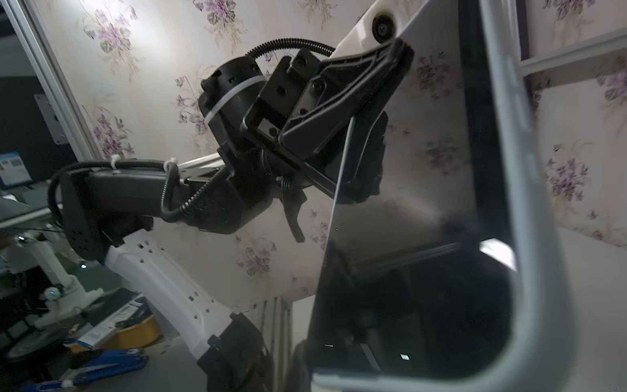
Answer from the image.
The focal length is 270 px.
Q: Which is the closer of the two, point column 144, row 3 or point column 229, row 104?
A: point column 229, row 104
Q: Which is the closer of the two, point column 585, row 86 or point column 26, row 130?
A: point column 585, row 86
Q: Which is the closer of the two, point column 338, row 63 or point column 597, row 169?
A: point column 338, row 63
